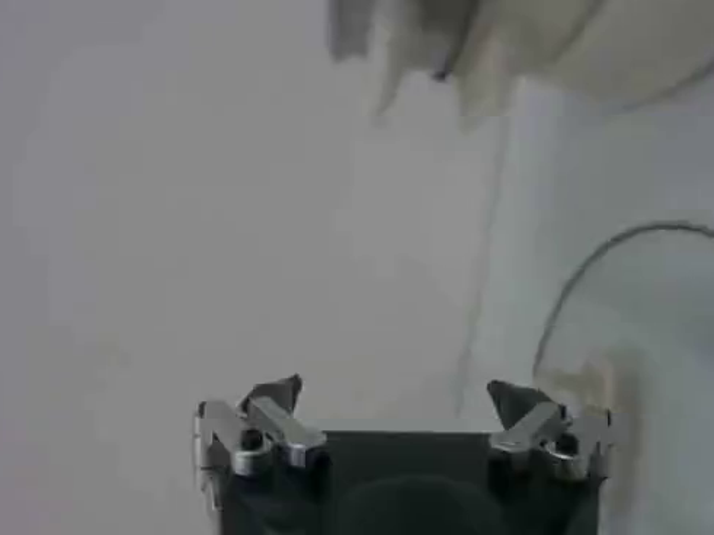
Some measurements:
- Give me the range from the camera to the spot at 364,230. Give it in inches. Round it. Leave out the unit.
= 25
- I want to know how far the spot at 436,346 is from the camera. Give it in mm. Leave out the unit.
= 662
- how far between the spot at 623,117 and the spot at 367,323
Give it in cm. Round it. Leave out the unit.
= 40
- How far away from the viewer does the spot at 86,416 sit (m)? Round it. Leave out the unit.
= 0.67
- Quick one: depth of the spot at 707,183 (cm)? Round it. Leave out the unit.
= 27
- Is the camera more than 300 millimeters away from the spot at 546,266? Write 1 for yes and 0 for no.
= 1
